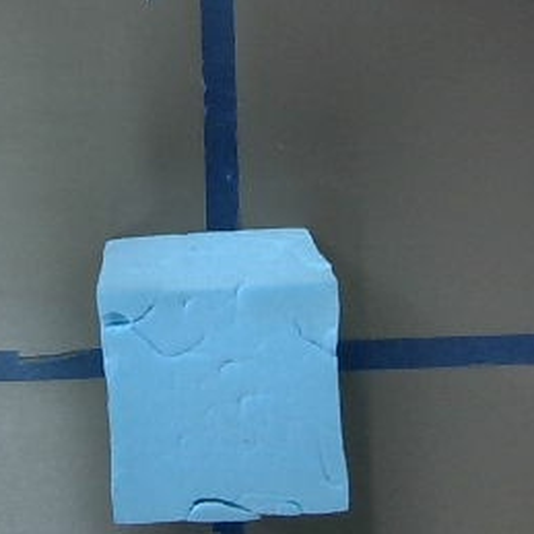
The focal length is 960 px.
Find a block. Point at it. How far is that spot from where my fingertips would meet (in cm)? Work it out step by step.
Where the fingertips would meet: pixel (250, 505), depth ≈ 16.0 cm
Block: pixel (219, 318), depth ≈ 23.2 cm
Ahead = object depth − fingertip depth = 23.2 − 16.0 = 7.2 cm
Right of the fingertips ≈ -0.2 cm
Down from the fingertips ≈ -2.0 cm
Straight-line distance = √(ahead² + right² + down²) = √(7.2² + (-0.2)² + (-2.0)²) = 7.5 cm
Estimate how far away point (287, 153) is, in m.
0.29
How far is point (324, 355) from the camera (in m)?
0.23
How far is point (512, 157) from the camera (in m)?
0.29
